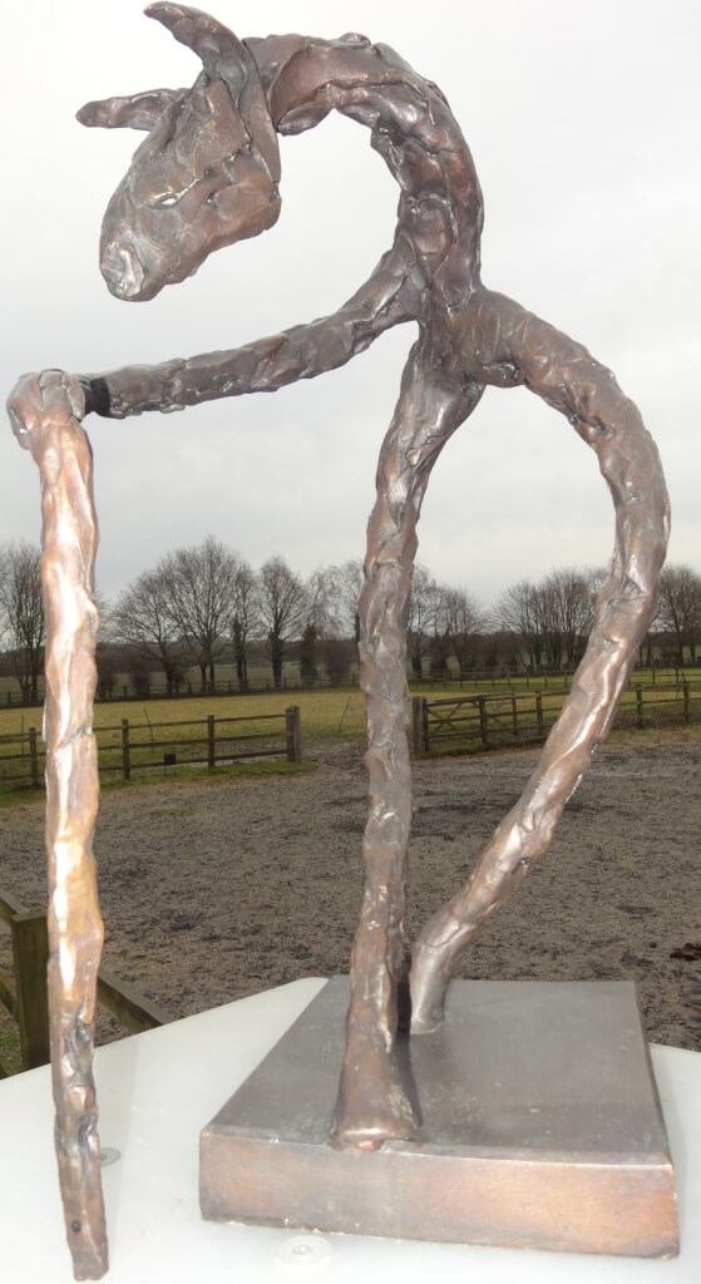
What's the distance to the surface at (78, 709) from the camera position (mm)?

481 mm from the camera.

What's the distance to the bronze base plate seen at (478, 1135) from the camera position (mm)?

511 mm from the camera.

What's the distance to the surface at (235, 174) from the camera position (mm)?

489 mm from the camera.

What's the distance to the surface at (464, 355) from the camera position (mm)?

604 mm from the camera.

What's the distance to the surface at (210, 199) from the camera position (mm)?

487 mm from the camera.

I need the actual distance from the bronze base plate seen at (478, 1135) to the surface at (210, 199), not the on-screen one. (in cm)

It's about 38.8 cm.

